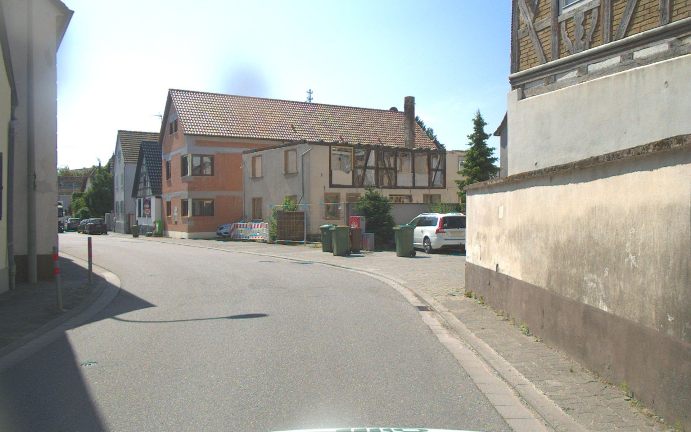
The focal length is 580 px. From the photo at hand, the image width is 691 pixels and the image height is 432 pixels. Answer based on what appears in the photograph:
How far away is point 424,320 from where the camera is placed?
8541 millimetres

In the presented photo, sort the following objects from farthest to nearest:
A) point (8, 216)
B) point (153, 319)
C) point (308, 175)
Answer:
point (308, 175), point (8, 216), point (153, 319)

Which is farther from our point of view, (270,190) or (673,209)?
(270,190)

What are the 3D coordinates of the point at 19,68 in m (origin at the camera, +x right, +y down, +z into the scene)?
(-7.39, -3.07, 12.95)

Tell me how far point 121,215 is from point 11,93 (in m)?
50.7

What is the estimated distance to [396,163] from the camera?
39181mm

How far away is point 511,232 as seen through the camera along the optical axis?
8283 millimetres

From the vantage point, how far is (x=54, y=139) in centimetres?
1339

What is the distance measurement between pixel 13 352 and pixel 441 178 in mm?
32978

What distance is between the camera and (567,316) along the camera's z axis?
6.20m

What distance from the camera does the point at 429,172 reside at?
37095mm

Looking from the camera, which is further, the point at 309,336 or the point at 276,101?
the point at 276,101

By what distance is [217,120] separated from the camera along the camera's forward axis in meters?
42.6

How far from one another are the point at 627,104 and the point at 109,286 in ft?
35.5

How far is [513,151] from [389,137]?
1535 inches

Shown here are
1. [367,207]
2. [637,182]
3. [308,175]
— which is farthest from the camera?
[308,175]

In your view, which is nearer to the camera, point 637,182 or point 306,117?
point 637,182

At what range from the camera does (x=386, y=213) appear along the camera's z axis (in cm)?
2497

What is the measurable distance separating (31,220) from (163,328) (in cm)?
691

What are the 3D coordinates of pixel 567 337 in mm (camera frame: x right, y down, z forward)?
(2296, 1260, 6161)

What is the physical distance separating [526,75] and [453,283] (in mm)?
4503

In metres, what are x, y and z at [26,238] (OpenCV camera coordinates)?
(-7.28, 0.56, 13.05)

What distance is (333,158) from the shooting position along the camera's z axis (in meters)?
37.2
